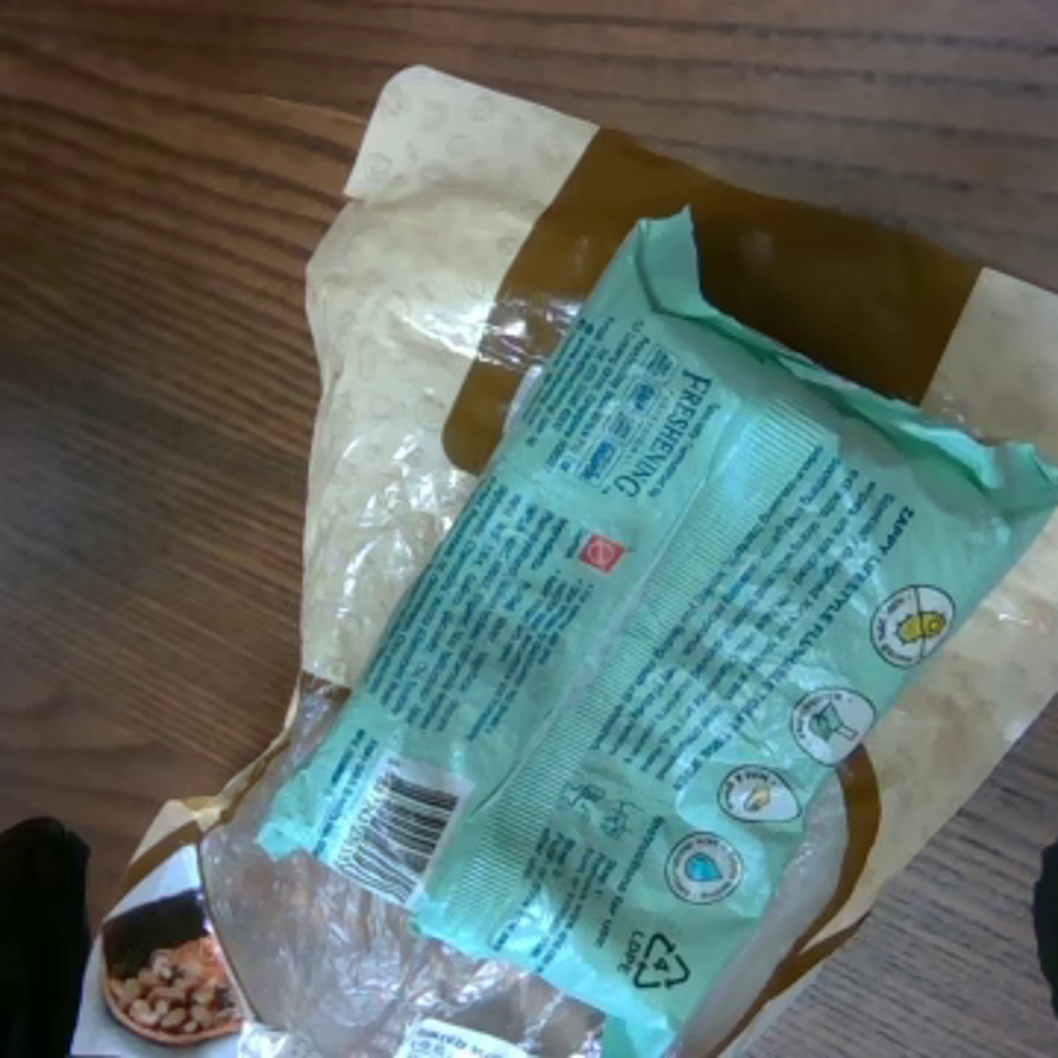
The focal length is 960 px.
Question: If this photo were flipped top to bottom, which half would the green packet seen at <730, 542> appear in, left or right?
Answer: Right

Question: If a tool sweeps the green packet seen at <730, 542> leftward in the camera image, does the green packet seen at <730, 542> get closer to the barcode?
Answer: Yes

